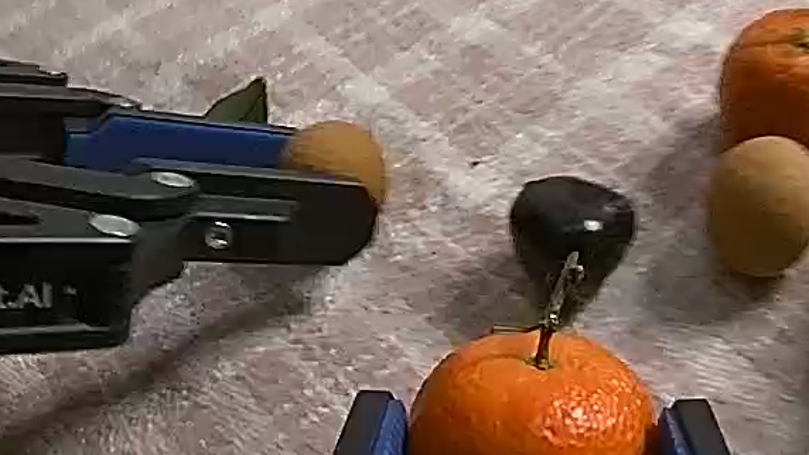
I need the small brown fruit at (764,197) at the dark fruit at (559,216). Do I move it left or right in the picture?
left
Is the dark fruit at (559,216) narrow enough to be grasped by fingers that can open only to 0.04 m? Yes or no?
Yes.
